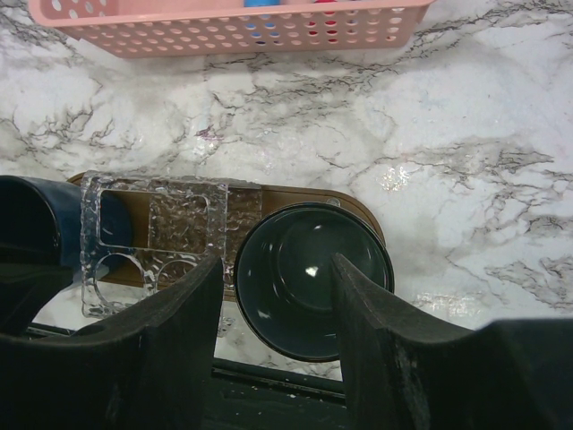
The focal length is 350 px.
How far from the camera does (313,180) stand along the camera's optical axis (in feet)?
1.01

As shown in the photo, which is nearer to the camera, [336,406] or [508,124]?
[508,124]

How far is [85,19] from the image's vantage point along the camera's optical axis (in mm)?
249

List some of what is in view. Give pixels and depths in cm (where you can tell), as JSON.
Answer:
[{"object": "pink basket", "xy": [225, 30], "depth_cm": 26.5}, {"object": "tray", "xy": [300, 196]}, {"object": "dark green cup", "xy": [309, 270], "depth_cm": 27.5}]

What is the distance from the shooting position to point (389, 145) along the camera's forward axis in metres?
0.29

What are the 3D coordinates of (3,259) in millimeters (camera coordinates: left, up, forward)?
(166, -24, 201)

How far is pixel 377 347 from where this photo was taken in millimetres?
68

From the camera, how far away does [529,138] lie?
27.5 centimetres

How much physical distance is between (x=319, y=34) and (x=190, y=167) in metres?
0.16

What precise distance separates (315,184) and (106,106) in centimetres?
22.1

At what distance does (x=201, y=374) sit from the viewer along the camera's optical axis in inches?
4.37

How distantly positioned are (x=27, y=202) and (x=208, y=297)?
0.24 m

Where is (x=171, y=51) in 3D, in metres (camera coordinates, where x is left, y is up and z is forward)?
(0.104, 0.146, 0.307)

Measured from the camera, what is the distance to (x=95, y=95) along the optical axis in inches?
13.57

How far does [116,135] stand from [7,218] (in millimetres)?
119

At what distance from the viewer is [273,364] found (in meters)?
0.32

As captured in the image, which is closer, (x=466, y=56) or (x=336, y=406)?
(x=466, y=56)
